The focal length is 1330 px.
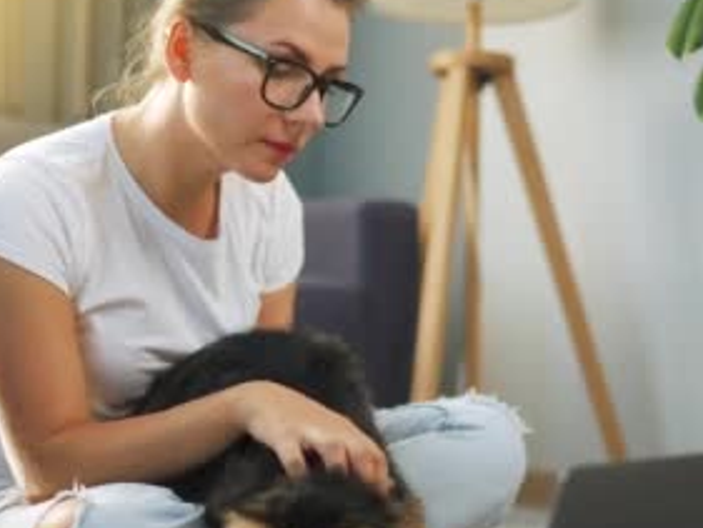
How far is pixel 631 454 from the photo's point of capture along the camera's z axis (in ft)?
10.4

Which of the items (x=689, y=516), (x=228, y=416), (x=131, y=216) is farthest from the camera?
(x=131, y=216)

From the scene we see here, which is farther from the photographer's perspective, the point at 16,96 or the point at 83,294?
the point at 16,96

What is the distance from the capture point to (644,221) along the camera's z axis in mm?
3138

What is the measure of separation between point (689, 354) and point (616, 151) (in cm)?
53

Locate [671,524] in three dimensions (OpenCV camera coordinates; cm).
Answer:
(24, 19, 98)

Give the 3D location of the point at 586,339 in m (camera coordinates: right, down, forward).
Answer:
(0.52, 0.17, 2.94)

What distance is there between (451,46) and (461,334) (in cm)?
80

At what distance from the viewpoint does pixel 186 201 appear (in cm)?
151

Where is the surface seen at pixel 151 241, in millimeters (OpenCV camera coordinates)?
(-218, -24, 1471)

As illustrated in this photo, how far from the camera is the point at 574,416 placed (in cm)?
328

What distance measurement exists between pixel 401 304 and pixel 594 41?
0.85 m

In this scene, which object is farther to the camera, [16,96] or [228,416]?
[16,96]

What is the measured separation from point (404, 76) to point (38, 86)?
100 centimetres

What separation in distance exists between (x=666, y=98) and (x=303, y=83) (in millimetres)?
1930

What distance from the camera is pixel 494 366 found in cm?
346

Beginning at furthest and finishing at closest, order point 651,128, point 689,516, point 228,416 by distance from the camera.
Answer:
1. point 651,128
2. point 228,416
3. point 689,516

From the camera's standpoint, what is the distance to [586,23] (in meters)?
3.29

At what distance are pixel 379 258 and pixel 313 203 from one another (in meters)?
0.22

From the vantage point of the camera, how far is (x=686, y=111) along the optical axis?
3.07 metres

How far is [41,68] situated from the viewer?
3.51 metres

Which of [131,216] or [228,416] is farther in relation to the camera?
[131,216]

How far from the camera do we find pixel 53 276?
1.32 meters
